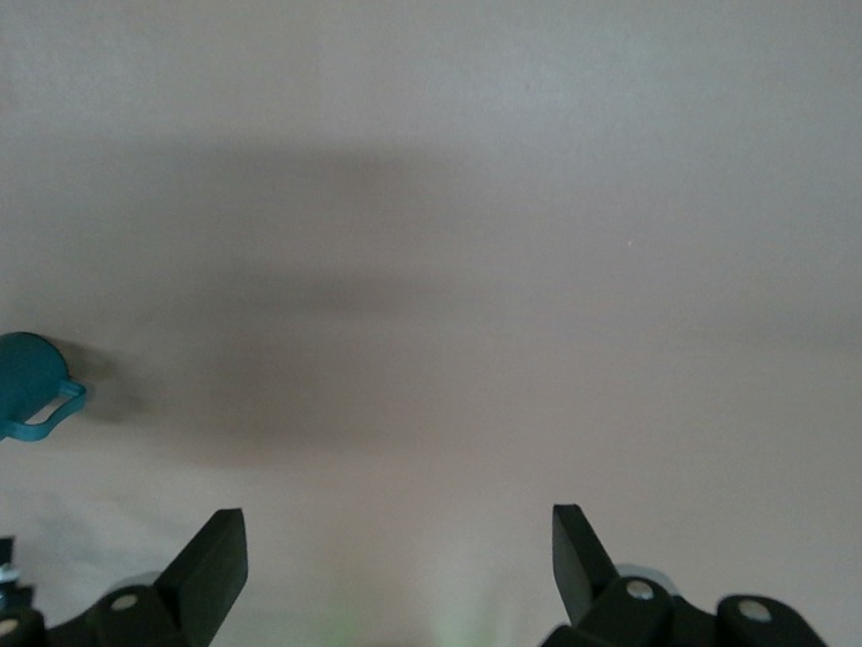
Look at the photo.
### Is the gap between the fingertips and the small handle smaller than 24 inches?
Yes

